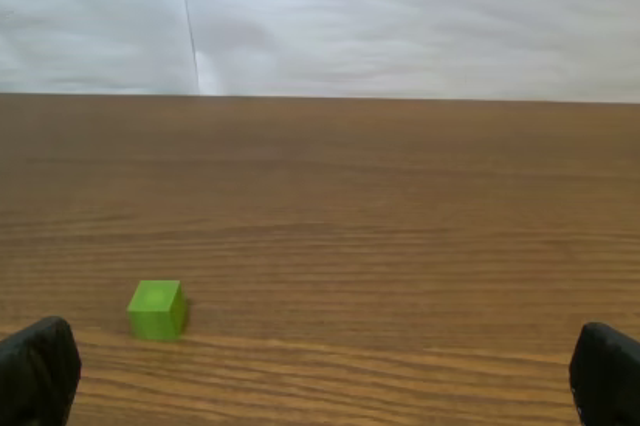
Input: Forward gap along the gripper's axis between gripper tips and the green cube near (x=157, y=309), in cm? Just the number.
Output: 16.1
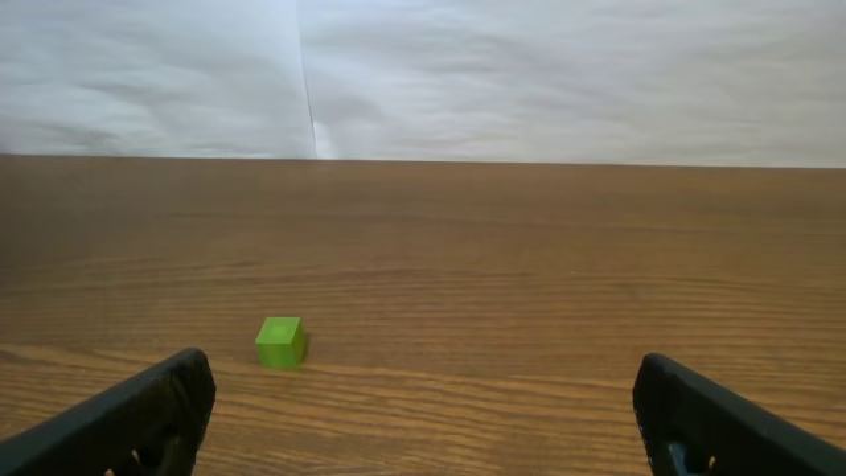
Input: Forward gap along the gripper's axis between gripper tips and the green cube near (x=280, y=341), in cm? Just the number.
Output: 16.1
